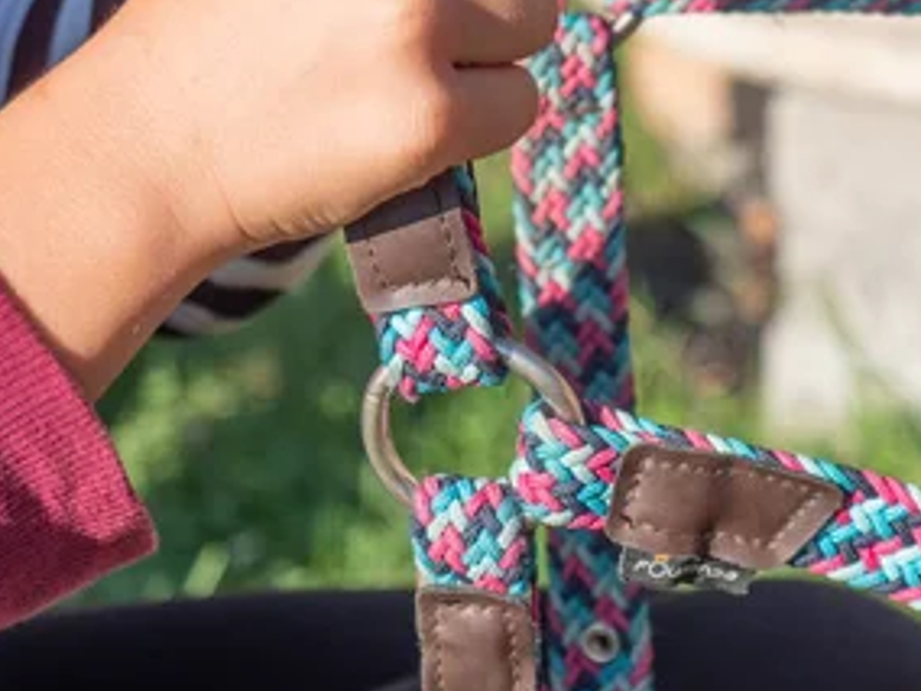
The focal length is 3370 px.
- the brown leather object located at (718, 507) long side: 5 cm
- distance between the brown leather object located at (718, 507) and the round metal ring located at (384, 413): 7 cm
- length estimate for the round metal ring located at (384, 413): 4 cm
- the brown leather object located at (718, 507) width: 2 cm
